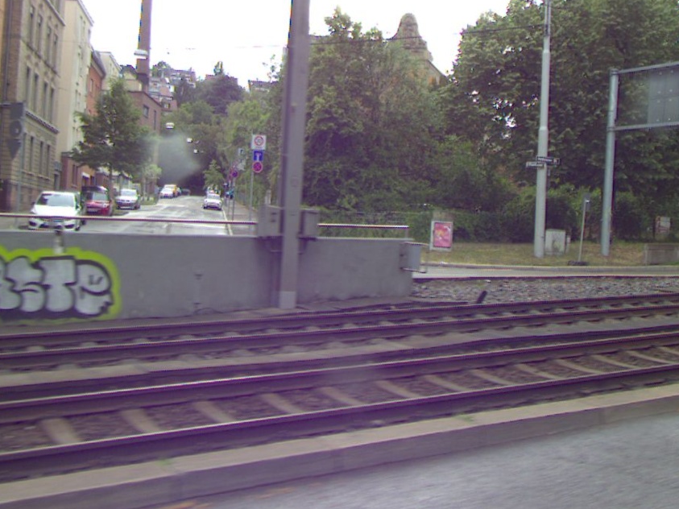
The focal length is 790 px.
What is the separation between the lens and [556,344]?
32.3 ft

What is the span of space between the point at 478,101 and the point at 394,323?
78.1ft

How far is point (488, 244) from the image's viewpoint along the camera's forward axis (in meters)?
30.3

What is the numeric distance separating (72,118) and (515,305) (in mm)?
51750

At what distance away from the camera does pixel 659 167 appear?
3510 cm

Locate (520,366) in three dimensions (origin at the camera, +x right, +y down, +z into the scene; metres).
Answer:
(1.96, 1.16, 8.87)

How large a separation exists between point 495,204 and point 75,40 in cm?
3601

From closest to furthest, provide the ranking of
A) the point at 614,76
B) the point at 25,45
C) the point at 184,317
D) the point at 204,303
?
the point at 184,317 < the point at 204,303 < the point at 614,76 < the point at 25,45

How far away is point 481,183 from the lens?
38.1 m

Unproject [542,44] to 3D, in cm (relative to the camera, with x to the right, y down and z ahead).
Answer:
(762, -761, 3010)

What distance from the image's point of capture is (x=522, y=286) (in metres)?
15.9

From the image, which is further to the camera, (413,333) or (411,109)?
(411,109)

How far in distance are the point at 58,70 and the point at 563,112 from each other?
37211mm

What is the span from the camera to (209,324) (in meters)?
10.6

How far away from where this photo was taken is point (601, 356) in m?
9.68

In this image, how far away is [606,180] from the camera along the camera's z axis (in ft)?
115

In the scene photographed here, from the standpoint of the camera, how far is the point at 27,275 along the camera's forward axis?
35.8ft

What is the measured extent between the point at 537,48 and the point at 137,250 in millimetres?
24573

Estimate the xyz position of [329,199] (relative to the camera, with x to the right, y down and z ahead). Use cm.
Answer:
(-55, -252, 3734)

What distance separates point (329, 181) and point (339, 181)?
1.48 feet

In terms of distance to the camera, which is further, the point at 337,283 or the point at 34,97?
the point at 34,97

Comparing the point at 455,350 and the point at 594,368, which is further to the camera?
the point at 455,350

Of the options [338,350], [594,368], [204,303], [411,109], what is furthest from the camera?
[411,109]
